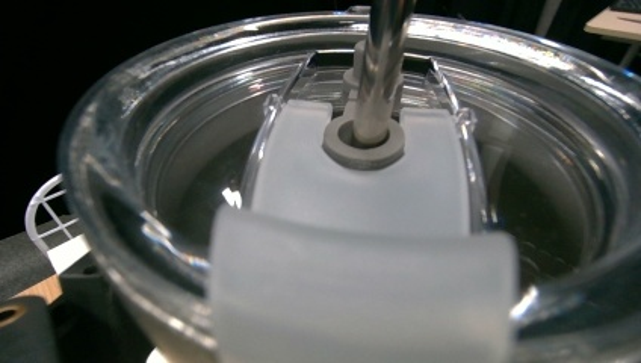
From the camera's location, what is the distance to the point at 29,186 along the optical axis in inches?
48.43

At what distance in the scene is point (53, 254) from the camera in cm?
23.2

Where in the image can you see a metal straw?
(378, 61)

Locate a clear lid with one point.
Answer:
(356, 188)
